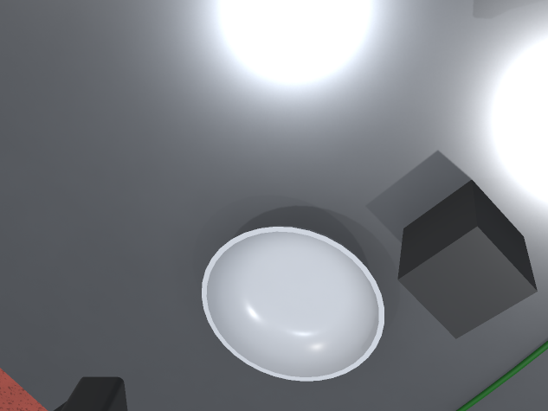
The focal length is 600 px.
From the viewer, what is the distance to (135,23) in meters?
0.31

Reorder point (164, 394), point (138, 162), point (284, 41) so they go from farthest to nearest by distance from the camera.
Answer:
point (164, 394) → point (138, 162) → point (284, 41)

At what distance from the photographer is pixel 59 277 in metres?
0.40

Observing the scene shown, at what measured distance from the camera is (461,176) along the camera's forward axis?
0.990ft

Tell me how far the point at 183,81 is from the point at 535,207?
0.633ft

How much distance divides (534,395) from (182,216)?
23.5 cm

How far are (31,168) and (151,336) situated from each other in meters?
0.13

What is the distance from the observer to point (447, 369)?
14.07 inches

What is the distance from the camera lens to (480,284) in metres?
0.27

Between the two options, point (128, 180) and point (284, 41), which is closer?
point (284, 41)

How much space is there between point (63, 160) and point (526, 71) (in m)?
0.26

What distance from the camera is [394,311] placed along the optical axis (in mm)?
348

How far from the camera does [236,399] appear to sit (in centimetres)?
41.1

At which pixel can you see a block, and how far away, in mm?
[465, 260], 266 mm

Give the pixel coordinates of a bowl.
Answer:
(293,303)

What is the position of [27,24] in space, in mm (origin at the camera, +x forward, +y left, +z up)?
(324, 130, 95)

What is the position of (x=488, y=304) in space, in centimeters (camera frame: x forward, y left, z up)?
(27.3, -9.9, -4.6)

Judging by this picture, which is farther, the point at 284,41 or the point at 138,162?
the point at 138,162

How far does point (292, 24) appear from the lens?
0.29m
